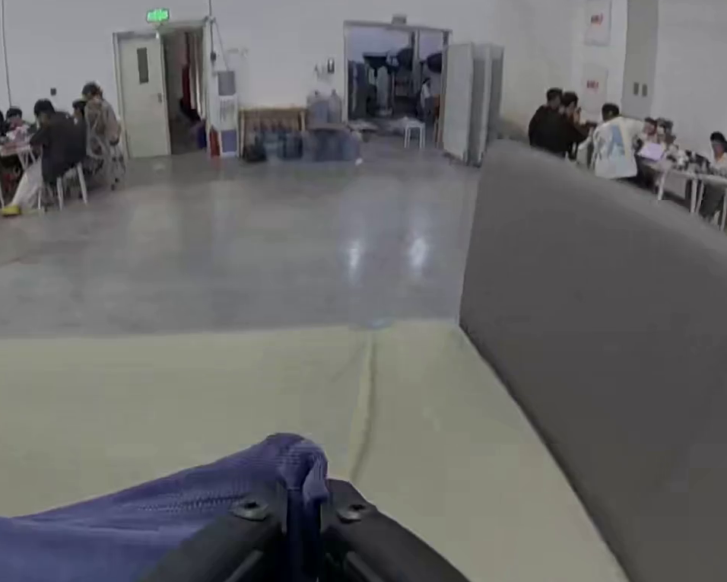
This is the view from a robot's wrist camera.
Input: Depth order question: does pixel (375, 304) come after pixel (595, 114) going away from the camera?
Output: No.
Input: Depth order question: does pixel (312, 342) come after pixel (434, 220) going away from the camera?
Output: No.
Input: Depth order question: does pixel (542, 490) come after pixel (484, 55) going away from the camera?
Output: No.
Input: Quick one: depth of pixel (632, 211)? Round it. Don't use digits.
Output: Fifty-six centimetres.
Input: How far would I have to move to get from pixel (595, 114) to pixel (375, 304) in a straight line? Round it. Don't use digits.
Output: Six hundred twenty-nine centimetres.
